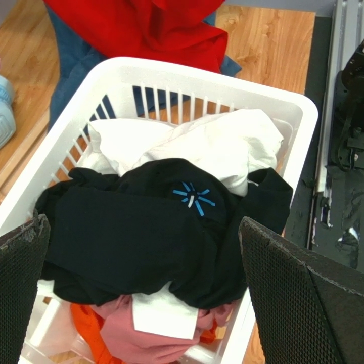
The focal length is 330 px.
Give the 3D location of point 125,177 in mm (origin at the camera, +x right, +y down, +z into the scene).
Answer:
(-66, -5, 370)

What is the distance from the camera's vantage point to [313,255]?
10.5 cm

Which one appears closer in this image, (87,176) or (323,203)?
(87,176)

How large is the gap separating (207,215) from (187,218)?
0.03 m

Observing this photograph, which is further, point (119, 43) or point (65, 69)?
point (65, 69)

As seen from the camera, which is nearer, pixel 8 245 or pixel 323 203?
pixel 8 245

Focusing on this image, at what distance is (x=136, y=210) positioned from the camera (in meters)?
0.33

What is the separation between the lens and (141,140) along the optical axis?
482 millimetres

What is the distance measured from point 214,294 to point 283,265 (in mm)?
248

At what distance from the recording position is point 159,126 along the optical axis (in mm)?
517

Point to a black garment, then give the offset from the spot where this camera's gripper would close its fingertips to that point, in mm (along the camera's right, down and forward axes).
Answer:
(136, 250), offset (-30, 50, 184)

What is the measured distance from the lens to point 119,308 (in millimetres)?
348

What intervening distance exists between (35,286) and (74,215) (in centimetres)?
26.1

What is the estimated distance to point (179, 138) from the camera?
1.321 feet

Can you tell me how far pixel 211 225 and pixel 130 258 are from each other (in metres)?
0.09

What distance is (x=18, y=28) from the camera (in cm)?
74.1

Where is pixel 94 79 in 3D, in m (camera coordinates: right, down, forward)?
(-0.129, -0.149, 0.469)

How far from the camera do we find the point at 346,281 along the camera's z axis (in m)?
0.09
